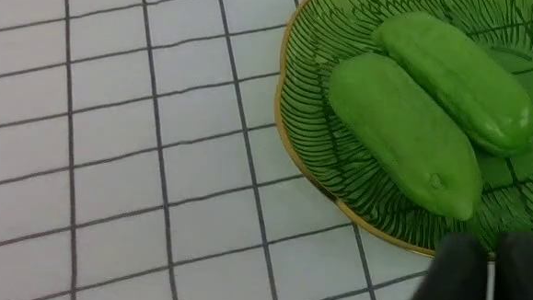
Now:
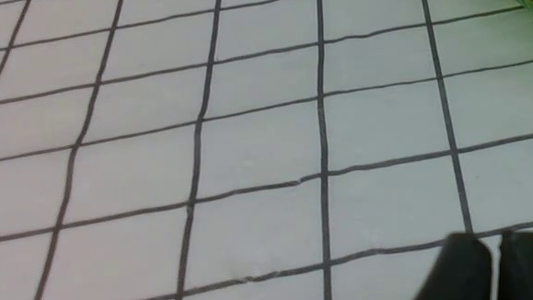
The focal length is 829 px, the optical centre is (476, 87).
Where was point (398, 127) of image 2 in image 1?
[234, 292]
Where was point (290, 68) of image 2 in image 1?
[142, 233]
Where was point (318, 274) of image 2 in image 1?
out of view
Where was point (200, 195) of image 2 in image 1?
out of view
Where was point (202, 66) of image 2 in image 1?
[65, 230]
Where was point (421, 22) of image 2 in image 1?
[248, 184]
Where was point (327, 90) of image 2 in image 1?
[175, 259]
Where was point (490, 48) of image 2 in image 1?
[303, 213]
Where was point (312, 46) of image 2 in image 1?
[158, 209]
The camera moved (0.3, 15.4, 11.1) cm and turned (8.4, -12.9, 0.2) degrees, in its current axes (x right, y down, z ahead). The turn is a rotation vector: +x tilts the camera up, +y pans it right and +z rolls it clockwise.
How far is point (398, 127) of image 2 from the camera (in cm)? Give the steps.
Same point in image 1: (234, 292)
Lens distortion: small
Without the rotation = (234, 292) rotated by (-8.4, 12.9, -0.2) degrees = (422, 417)
Shift in y = 417 - 127 = 290 px
Pixels from centre = 417 - 87 = 330 px
Depth = (focal length * move down - pixels from centre * move ahead) / shift = (829 * 15.4 - 330 * 11.1) / 290 = (12766.6 - 3663) / 290 = 9103.6 / 290 = 31.4 cm
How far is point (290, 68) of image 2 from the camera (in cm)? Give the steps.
Same point in image 1: (142, 233)
Lens distortion: small
Without the rotation = (142, 233) rotated by (-8.4, 12.9, -0.2) degrees = (337, 350)
Shift in y = 350 - 68 = 282 px
Pixels from centre = 350 - 87 = 263 px
Depth = (focal length * move down - pixels from centre * move ahead) / shift = (829 * 15.4 - 263 * 11.1) / 282 = (12766.6 - 2919.3) / 282 = 9847.3 / 282 = 34.9 cm
